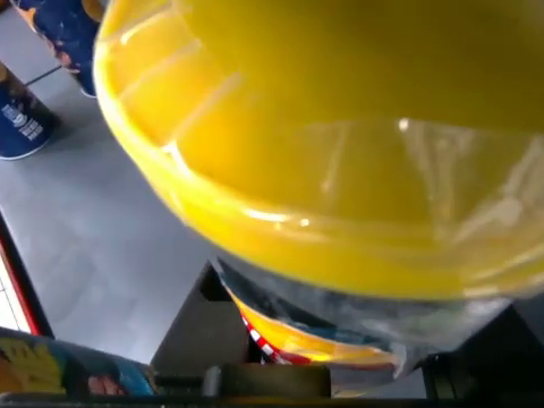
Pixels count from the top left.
<question>How far is the point at column 3, row 43 from where the picture was taken? A rough figure will do.</question>
<answer>About 20 in.</answer>
<question>How much is the distance from the point at column 3, row 43 to the point at column 53, row 96? A rough figure will do.</question>
<answer>About 6 in.</answer>
<question>In terms of depth, which comes first from the camera: the point at column 167, row 312 or the point at column 53, row 96?</question>
<answer>The point at column 167, row 312.</answer>
<question>Distance from the point at column 167, row 312 to the point at column 537, row 317? A rough figure will do.</question>
<answer>About 10 in.</answer>
